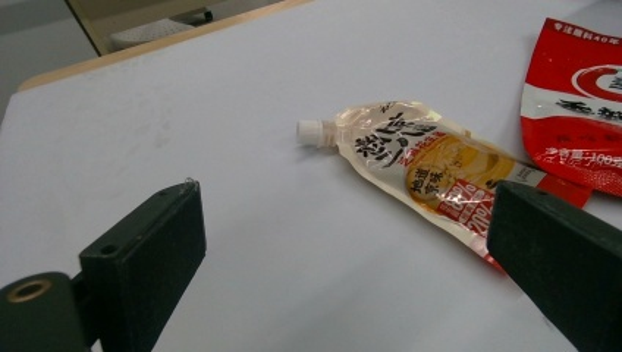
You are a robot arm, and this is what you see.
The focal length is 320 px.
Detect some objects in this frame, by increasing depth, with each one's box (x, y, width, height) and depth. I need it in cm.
1. squeeze pouch with cap: [298, 101, 292, 162]; 19.7 cm
2. red plastic packet: [521, 19, 101, 178]; 22.3 cm

